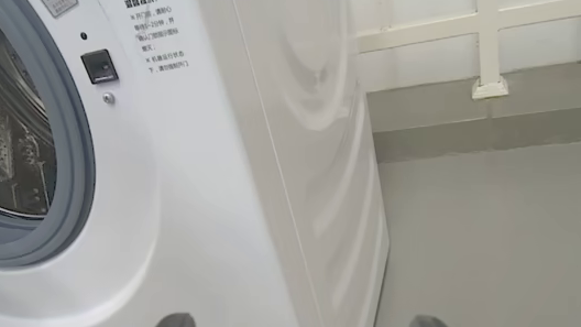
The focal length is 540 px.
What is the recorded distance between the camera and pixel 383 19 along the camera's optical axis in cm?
116.5

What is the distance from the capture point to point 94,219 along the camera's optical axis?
18.11 inches

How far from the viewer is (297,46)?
0.490 m

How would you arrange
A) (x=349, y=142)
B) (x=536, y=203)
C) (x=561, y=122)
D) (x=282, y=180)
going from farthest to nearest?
(x=561, y=122), (x=536, y=203), (x=349, y=142), (x=282, y=180)

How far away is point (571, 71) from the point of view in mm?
1159

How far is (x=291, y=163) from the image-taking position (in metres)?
0.448

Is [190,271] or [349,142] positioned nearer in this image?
[190,271]

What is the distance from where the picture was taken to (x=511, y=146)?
1.067 metres

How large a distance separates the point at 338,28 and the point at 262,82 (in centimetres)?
25.6

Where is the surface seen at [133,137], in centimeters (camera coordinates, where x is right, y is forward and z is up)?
(-11.7, 40.6, 1.8)

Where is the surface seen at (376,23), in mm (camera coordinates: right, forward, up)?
(179, 1175, 285)

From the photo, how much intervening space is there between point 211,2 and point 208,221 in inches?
6.06

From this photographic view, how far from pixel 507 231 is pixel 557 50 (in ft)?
1.750

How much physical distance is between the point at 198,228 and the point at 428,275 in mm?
486

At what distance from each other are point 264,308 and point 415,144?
74.6 centimetres

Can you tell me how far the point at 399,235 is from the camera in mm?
896

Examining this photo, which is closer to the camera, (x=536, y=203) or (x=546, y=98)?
(x=536, y=203)

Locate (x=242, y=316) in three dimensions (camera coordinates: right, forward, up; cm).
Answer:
(-4.1, 44.3, -13.1)

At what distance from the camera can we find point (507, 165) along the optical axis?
1014 mm

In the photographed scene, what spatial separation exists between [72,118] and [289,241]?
19.1 centimetres

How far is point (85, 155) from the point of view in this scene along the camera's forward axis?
42.7 cm

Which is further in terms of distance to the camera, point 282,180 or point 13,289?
point 13,289

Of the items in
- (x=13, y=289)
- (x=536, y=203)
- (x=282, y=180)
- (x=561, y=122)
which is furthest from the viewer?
(x=561, y=122)
